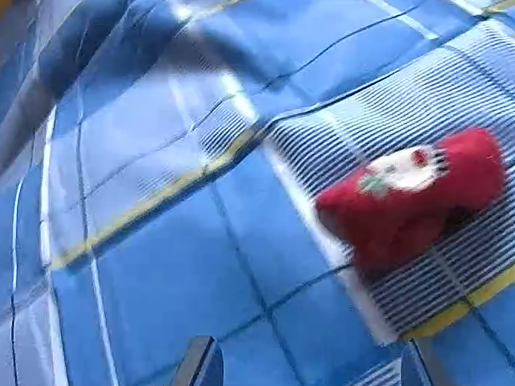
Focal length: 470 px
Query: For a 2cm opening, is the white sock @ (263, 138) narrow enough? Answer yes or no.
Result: No white sock in view.
Query: Give the pixel coordinates of a red sock.
Result: (416, 191)
